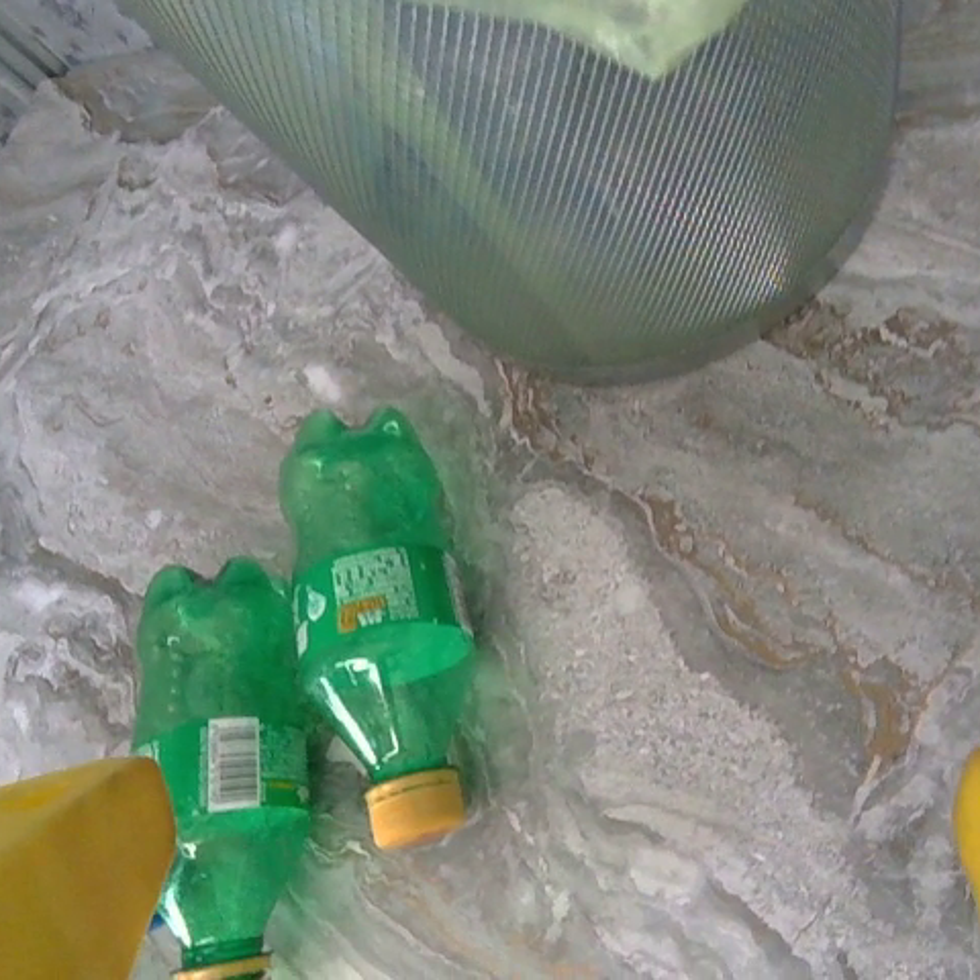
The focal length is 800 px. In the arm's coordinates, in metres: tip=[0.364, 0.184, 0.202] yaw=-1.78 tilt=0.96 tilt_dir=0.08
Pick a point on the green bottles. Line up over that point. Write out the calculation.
Green bottles: pixel (380, 613)
Spot straight below the gripper: (792, 847)
Gap right in the image ≈ -0.115 m
Gap up in the image ≈ 0.073 m
Image right, in the arm's axes = (cos(yaw), sin(yaw)) = (cos(-1.78), sin(-1.78)) = (-0.208, -0.978)
Image up, in the arm's axes = (-sin(yaw), cos(yaw)) = (0.978, -0.208)
Move = gap right × image right + gap up × image up = -0.115 × (-0.208, -0.978) + 0.073 × (0.978, -0.208) = (0.095, 0.097) m
New position = tip + move = (0.364, 0.184) + (0.095, 0.097) = (0.459, 0.281) m
Length of the move = √(0.095² + 0.097²) = 0.136 m
Lined up to begin with (within 0.02 m)? 0.136 ≥ 0.02, so no
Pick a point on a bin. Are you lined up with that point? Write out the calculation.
Bin: pixel (574, 184)
Spot straight below the gripper: (792, 847)
Gap right in the image ≈ -0.018 m
Gap up in the image ≈ 0.167 m
Image right, in the arm's axes = (cos(yaw), sin(yaw)) = (cos(-1.78), sin(-1.78)) = (-0.208, -0.978)
Image up, in the arm's axes = (-sin(yaw), cos(yaw)) = (0.978, -0.208)
Move = gap right × image right + gap up × image up = -0.018 × (-0.208, -0.978) + 0.167 × (0.978, -0.208) = (0.167, -0.017) m
New position = tip + move = (0.364, 0.184) + (0.167, -0.017) = (0.531, 0.167) m
Length of the move = √(0.167² + (-0.017)²) = 0.168 m
Lined up (within 0.02 m)? 0.168 ≥ 0.02, so no
